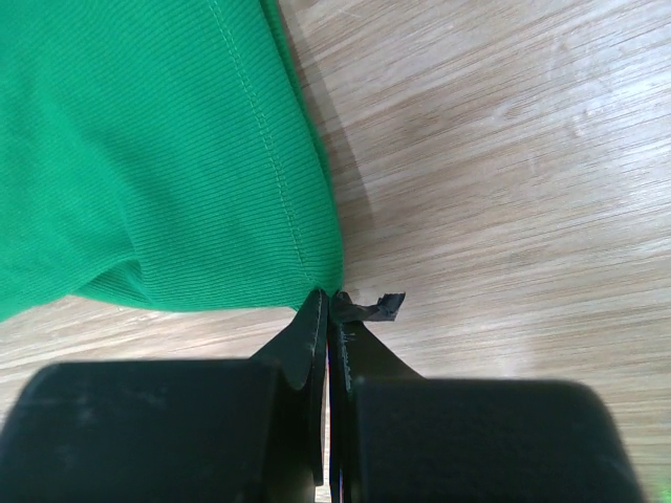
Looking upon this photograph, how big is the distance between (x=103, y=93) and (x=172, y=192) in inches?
1.64

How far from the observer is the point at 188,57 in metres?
0.130

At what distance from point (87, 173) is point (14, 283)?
9.0 cm

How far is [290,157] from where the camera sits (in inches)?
5.31

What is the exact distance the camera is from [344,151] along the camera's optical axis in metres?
0.133

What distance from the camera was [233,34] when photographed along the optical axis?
12.2 cm

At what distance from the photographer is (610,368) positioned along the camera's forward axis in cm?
13.9

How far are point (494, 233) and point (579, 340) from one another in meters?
0.049

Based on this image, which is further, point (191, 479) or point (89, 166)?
point (89, 166)

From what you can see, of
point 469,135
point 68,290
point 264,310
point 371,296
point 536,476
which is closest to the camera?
point 536,476

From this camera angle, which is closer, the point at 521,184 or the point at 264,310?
the point at 521,184

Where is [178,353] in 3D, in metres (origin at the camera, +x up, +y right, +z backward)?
(-0.052, -0.081, -0.208)

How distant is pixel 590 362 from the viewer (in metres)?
0.141

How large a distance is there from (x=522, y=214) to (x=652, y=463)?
11.3 cm

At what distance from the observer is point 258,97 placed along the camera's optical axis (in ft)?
0.425

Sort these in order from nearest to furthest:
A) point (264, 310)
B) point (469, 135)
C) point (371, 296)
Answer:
point (469, 135) < point (371, 296) < point (264, 310)

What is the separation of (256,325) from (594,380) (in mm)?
133

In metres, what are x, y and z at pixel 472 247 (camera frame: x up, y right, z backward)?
(0.001, 0.044, -0.135)

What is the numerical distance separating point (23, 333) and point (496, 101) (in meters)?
0.283

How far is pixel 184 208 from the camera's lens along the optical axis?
6.18 inches

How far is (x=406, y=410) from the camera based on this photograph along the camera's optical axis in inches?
1.28

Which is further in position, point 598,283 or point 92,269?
point 92,269

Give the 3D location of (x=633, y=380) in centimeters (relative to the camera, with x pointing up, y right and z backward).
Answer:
(-4.5, 10.2, -13.9)
